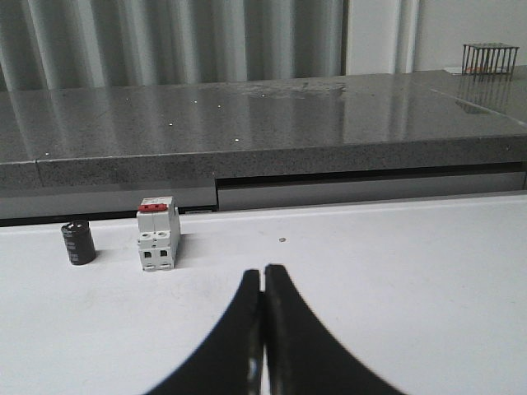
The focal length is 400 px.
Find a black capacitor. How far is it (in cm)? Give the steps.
Position in the image: (78, 243)
Edge pixels: (73, 221), (84, 264)
Size in pixels = √((84 - 73)² + (264 - 221)²) = 44 px
Real size ≈ 5.3 cm
Depth = focal length × real size / size in pixels = 400 × 5.3 / 44 = 48.2 cm
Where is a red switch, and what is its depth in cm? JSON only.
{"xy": [153, 208], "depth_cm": 45.2}
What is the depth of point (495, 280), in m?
0.427
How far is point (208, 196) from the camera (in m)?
0.584
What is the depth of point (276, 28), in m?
1.046
